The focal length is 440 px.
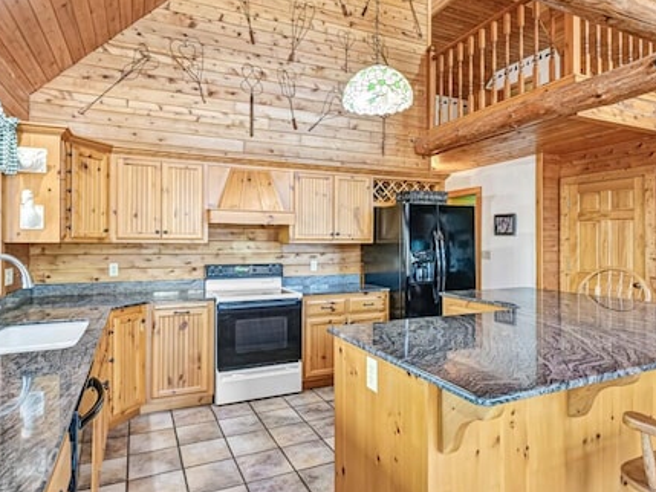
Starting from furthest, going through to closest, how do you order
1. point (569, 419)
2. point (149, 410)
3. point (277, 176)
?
point (277, 176), point (149, 410), point (569, 419)

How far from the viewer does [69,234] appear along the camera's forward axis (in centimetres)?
330

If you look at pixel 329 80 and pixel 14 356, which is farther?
pixel 329 80

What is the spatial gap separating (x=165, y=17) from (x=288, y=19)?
1214 millimetres

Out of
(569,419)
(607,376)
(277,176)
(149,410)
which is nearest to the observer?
(607,376)

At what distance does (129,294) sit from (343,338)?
9.01ft

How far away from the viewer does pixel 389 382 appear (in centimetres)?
164

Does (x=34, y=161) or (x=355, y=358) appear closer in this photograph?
(x=355, y=358)

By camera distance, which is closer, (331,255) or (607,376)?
(607,376)

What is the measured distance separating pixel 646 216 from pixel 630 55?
5.50ft

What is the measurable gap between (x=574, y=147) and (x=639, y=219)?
41.1 inches

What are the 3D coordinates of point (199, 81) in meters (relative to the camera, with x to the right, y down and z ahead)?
(-1.26, -1.61, 4.17)

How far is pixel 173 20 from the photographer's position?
156 inches

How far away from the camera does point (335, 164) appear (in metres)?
4.70

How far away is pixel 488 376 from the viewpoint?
52.6 inches

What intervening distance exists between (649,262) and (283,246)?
3.86 metres

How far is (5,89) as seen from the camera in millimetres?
2992

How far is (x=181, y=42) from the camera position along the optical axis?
159 inches

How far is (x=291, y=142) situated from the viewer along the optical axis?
460 cm

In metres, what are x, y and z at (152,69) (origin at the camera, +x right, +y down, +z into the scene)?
(-1.64, -1.65, 3.97)

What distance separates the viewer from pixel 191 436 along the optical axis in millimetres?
3245

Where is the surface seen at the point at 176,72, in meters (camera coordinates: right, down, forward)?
(-1.45, -1.66, 4.07)

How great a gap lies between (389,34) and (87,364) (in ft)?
15.3
